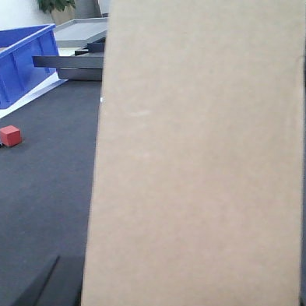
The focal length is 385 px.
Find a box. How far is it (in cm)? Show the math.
Position in the image: (196, 187)
Endpoints: (94, 184), (302, 189)
Size in pixels = sqrt((302 - 94)^2 + (189 - 184)^2) = 208 px
Actual size ≈ 4.7 cm
Depth = focal length * actual size / size in pixels = 385 * 4.7 / 208 = 8.7 cm
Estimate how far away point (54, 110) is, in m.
1.090
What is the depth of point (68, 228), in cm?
62.7
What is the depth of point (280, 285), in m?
0.084
